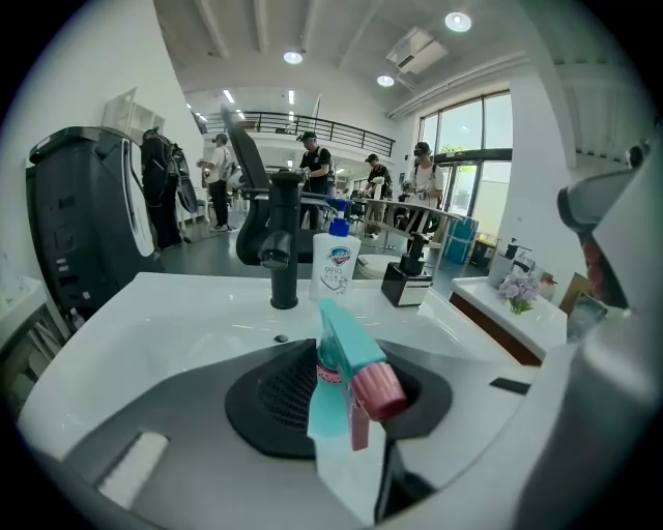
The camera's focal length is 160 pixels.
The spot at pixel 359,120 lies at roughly 420 cm from the camera.
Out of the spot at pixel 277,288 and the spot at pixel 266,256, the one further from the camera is the spot at pixel 277,288.
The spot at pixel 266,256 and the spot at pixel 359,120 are 645 cm apart.
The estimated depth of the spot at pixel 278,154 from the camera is 437 cm.
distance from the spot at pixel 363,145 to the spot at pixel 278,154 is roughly 288 cm
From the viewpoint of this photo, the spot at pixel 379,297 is 30 cm away.
